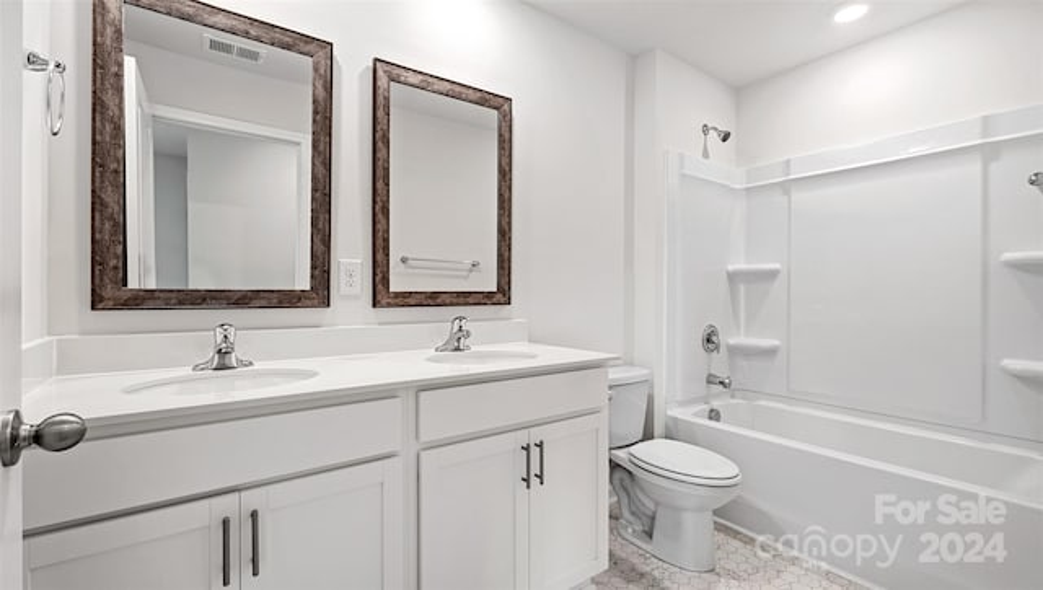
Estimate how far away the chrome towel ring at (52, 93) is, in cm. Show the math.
Endpoints: (28, 51), (60, 134)
Physical span ≈ 19.8 cm
Apparent span = √((60 - 28)² + (134 - 51)²) = 89 px
Focal length ≈ 470 px
Distance = focal length × physical span / apparent span = 470 × 19.8 / 89 = 104.6 cm
